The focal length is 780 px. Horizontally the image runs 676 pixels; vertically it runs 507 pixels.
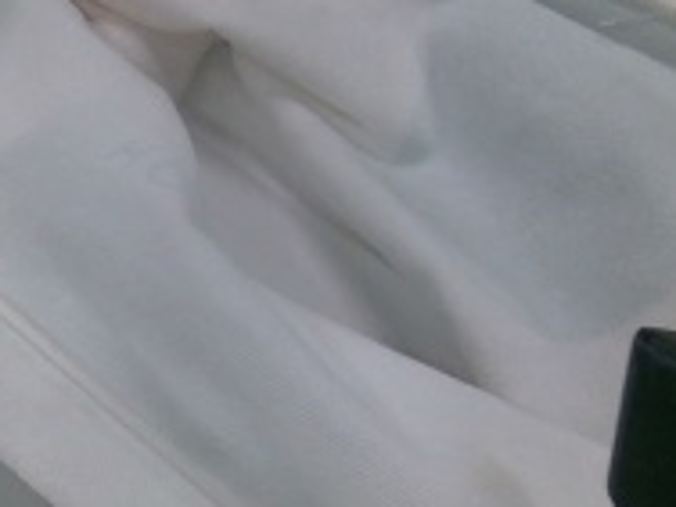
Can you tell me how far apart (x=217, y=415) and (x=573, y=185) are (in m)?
0.10

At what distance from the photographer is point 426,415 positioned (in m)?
0.14

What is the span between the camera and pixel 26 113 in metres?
0.17

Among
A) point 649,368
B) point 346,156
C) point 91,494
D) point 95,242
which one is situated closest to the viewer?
point 649,368

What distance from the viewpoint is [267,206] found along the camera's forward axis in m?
0.22

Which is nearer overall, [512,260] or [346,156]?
[512,260]

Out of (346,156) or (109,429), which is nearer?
(109,429)

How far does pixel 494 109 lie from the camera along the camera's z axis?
0.671 ft

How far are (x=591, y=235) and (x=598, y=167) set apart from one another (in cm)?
1.7

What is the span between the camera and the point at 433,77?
0.719 feet

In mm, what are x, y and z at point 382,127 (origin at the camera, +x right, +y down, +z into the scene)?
(11, -33, 219)

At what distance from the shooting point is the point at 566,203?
18.4cm

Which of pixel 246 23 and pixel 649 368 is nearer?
pixel 649 368

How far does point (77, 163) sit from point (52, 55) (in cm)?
4.3

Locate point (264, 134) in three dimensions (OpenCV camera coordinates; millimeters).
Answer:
(-22, -34, 226)

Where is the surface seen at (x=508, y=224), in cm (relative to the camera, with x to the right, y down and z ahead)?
(3.8, -0.6, 18.9)

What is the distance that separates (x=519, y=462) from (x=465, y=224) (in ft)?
0.25

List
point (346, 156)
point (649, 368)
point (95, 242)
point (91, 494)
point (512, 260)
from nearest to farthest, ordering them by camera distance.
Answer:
1. point (649, 368)
2. point (91, 494)
3. point (95, 242)
4. point (512, 260)
5. point (346, 156)

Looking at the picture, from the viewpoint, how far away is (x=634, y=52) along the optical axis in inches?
7.61

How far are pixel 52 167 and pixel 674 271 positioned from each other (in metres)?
0.13

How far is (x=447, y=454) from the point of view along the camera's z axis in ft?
0.43

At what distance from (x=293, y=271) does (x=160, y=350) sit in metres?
0.07

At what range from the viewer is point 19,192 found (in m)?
0.16
